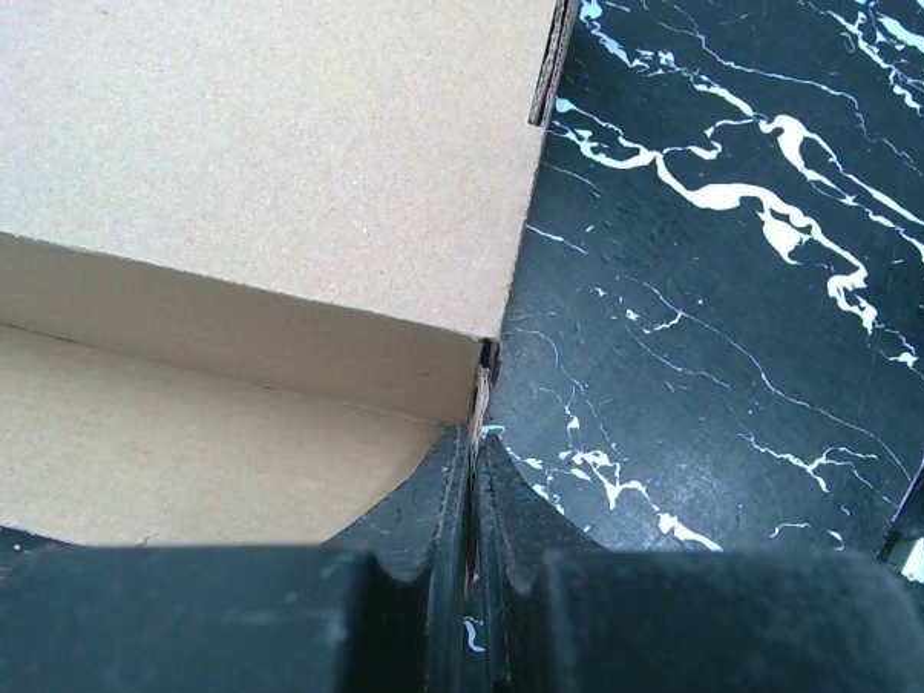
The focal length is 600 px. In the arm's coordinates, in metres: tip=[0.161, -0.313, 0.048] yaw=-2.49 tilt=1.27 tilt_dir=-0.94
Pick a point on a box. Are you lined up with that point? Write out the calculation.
Box: at (264, 200)
Where the gripper would land if it went straight down: (463, 479)
Offset right in the image ≈ -0.049 m
Offset up in the image ≈ 0.045 m
Image right, in the arm's axes = (cos(yaw), sin(yaw)) = (cos(-2.49), sin(-2.49)) = (-0.795, -0.606)
Image up, in the arm's axes = (-sin(yaw), cos(yaw)) = (0.606, -0.795)
Move = offset right × image right + offset up × image up = -0.049 × (-0.795, -0.606) + 0.045 × (0.606, -0.795) = (0.066, -0.006) m
Target = tip + move = (0.161, -0.313) + (0.066, -0.006) = (0.227, -0.319) m
Length of the move = √(0.066² + (-0.006)²) = 0.066 m
Lined up (within 0.02 m)? 0.066 ≥ 0.02, so no
